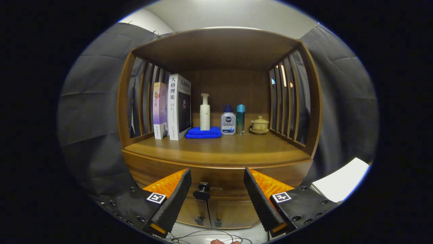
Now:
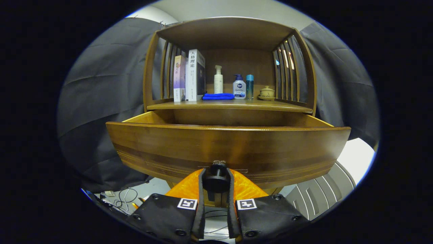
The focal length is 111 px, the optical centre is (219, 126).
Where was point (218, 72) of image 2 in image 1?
[205, 102]
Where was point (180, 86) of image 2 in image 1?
[160, 122]
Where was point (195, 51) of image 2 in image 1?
[175, 77]
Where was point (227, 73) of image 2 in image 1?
[215, 100]
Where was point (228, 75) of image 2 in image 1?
[216, 103]
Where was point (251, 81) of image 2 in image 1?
[242, 113]
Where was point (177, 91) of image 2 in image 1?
[157, 127]
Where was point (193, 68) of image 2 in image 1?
[174, 101]
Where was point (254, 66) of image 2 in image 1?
[246, 90]
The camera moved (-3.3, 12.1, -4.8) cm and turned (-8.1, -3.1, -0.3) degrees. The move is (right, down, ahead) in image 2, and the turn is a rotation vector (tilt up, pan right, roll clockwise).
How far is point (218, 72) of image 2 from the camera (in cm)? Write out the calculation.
In image 1: (205, 102)
Lens distortion: too large to triangulate
Estimated depth: about 49.2 cm
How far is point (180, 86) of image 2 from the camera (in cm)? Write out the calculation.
In image 1: (160, 122)
Lens distortion: too large to triangulate
Estimated depth: about 42.4 cm
